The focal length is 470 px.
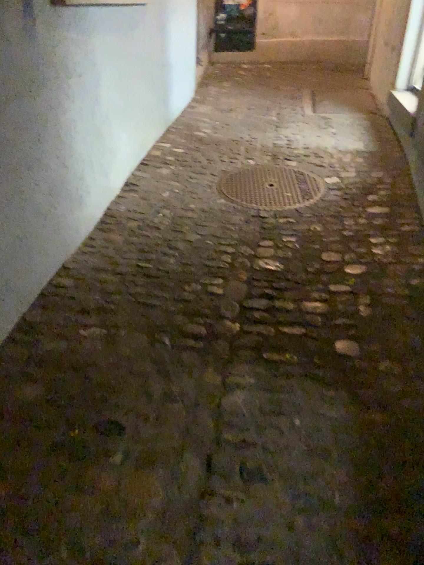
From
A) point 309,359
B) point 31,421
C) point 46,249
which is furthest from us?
point 46,249

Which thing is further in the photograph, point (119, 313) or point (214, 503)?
point (119, 313)

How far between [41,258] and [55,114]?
0.63 m

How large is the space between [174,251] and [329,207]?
3.42ft

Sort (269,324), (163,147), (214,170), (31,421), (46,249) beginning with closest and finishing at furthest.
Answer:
(31,421)
(269,324)
(46,249)
(214,170)
(163,147)

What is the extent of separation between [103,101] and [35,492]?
2050mm

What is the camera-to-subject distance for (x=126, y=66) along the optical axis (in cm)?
291

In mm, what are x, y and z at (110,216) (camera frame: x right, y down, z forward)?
(-571, -341, 2646)

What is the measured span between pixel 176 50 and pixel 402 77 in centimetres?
194

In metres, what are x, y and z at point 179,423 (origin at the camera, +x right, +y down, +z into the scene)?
(-0.10, 0.47, 1.50)

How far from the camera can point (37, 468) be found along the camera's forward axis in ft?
4.44

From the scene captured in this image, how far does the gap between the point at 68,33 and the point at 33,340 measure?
1407mm

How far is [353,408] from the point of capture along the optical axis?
1.53m

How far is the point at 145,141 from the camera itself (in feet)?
11.4

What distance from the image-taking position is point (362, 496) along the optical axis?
1.28m

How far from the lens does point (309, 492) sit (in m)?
1.28

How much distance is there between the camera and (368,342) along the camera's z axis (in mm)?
1791

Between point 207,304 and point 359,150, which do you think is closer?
point 207,304

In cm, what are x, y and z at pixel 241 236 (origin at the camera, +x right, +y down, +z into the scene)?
(16, -22, 253)

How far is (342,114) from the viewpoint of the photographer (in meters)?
4.46

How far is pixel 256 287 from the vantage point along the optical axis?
6.97 feet

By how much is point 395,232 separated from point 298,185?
2.64ft

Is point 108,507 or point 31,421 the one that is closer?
point 108,507
